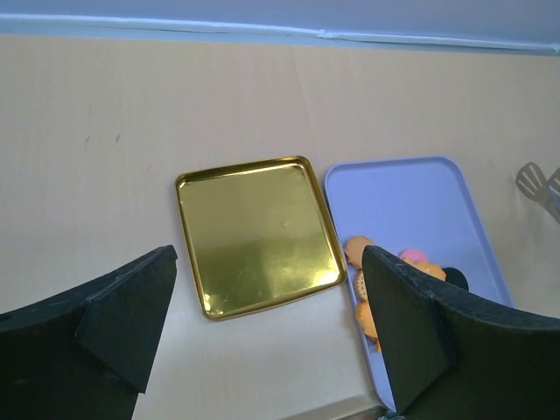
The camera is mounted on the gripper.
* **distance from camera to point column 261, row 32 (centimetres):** 53
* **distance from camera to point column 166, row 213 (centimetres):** 40
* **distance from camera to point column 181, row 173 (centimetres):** 42
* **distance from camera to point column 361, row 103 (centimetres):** 52
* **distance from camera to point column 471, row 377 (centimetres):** 7
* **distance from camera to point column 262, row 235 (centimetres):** 41
